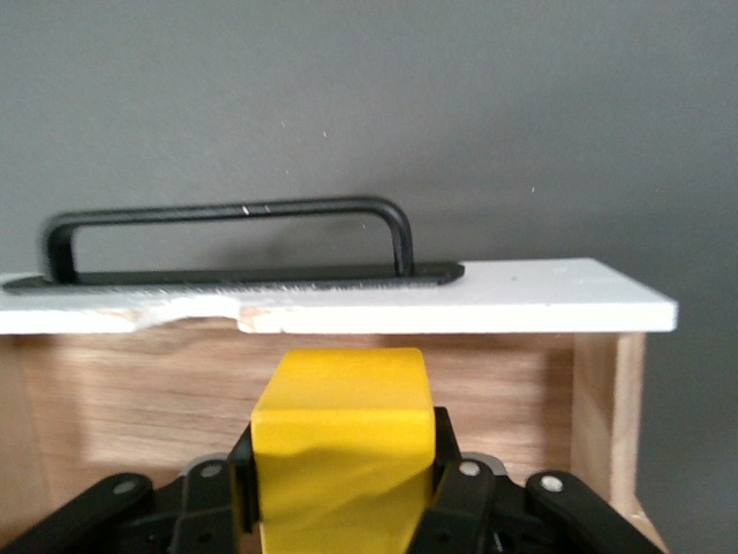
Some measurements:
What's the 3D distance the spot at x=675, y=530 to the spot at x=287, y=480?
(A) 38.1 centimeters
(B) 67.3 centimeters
A
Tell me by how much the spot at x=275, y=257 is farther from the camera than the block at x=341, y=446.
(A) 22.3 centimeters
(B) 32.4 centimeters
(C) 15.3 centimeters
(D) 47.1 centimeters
A
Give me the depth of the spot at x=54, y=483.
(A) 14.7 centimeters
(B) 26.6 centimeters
B
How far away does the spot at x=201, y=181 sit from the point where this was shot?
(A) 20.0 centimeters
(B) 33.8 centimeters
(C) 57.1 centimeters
B
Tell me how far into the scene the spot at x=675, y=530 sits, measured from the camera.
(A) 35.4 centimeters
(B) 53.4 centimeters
A
